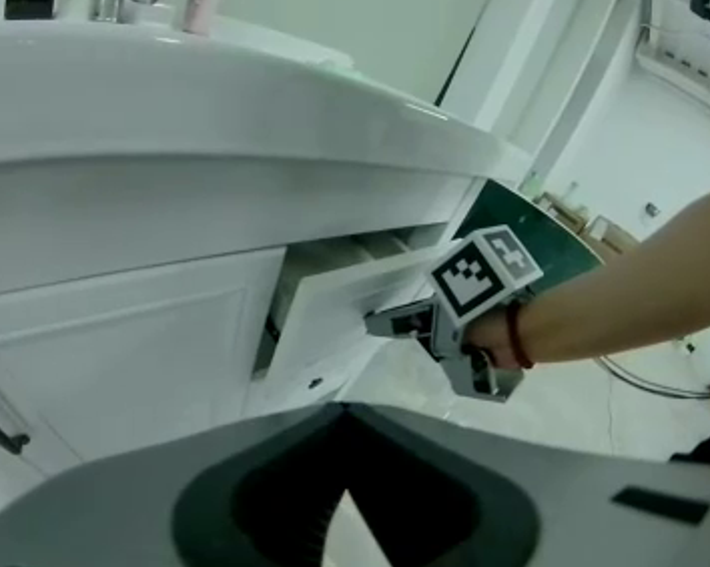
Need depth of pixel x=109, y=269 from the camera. Roughly 15.5 cm.
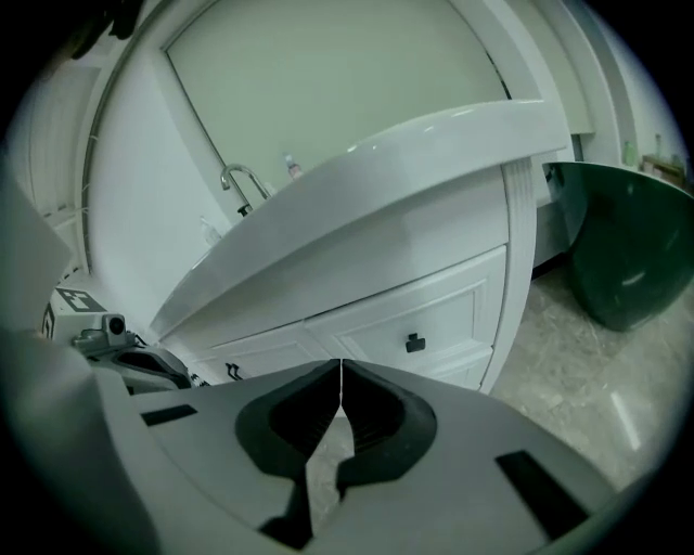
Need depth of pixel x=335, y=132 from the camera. Roughly 48.3 cm.
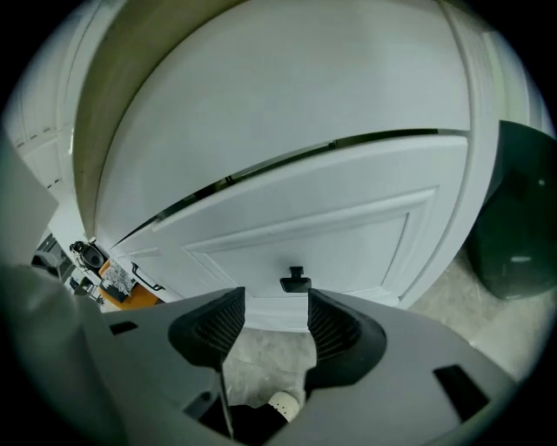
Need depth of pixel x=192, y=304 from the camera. Roughly 6.0 cm.
